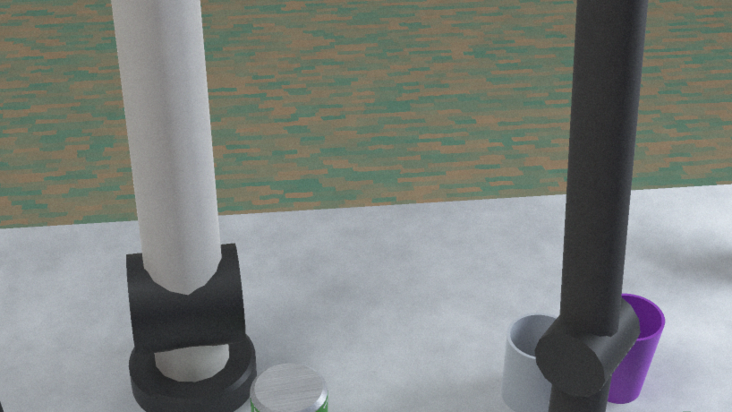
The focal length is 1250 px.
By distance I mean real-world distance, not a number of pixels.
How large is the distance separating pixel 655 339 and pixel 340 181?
151.2cm

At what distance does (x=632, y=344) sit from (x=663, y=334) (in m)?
0.29

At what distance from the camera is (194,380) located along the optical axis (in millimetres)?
1180

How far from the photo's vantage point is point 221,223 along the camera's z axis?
1436mm

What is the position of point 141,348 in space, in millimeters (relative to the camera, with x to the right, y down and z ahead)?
(-204, 130, 1136)

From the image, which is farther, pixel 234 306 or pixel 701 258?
pixel 701 258

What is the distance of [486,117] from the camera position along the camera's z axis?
2.83 meters

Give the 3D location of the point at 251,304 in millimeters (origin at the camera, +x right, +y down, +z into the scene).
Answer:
(-122, 104, 1324)

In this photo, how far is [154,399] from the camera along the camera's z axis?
1.17m

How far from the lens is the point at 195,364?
1169mm

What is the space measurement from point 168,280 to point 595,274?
38.9 centimetres

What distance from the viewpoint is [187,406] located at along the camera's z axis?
1165 mm

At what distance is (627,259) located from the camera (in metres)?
1.39

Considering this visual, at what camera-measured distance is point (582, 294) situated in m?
0.96

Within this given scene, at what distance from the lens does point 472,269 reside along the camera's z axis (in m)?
1.37

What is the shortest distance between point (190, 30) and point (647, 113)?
2.00 metres

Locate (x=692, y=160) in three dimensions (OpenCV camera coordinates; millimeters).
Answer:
(707, -98, 2697)

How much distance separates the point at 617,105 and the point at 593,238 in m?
0.11

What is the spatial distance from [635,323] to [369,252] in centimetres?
44.4
